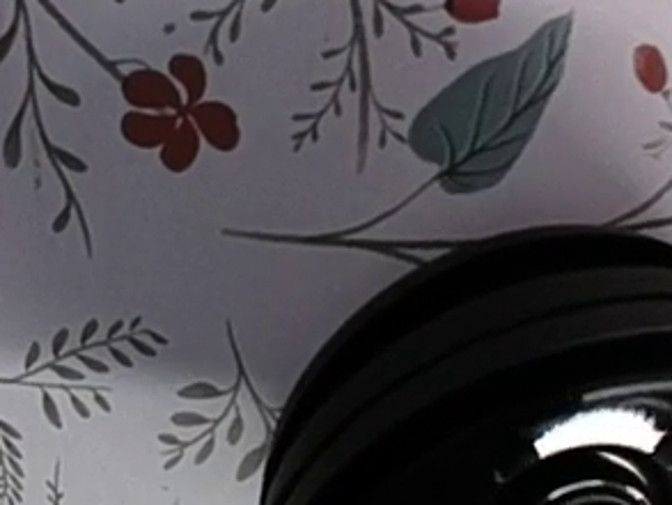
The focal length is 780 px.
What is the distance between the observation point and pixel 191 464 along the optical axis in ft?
0.454

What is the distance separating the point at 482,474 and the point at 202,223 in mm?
61

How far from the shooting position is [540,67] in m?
0.117

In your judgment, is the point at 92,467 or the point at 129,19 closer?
the point at 129,19

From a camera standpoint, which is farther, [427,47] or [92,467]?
[92,467]

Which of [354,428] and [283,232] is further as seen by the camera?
[283,232]

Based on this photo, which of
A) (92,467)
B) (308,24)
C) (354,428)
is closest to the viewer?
(354,428)

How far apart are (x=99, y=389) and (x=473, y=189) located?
7.4 cm

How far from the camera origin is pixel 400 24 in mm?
115

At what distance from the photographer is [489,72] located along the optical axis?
0.117m

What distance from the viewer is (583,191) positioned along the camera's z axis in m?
0.123

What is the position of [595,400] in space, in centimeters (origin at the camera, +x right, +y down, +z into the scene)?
(2.9, 1.7, 8.5)

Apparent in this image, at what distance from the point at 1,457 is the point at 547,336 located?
10.6 centimetres

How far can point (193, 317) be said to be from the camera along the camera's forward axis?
0.130 metres

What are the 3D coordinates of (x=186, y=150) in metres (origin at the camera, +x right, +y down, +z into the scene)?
(-0.024, -0.016, 0.122)

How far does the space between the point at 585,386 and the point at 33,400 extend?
3.89 inches

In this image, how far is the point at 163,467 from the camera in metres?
0.139

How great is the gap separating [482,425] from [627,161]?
0.057 metres

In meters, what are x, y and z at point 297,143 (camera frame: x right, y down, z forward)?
(-0.006, -0.017, 0.121)

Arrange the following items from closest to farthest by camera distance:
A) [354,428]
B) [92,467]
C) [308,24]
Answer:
[354,428] → [308,24] → [92,467]

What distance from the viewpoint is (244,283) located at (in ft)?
0.420

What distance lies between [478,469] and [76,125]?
0.081 meters

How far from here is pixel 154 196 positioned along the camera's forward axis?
12.4 centimetres
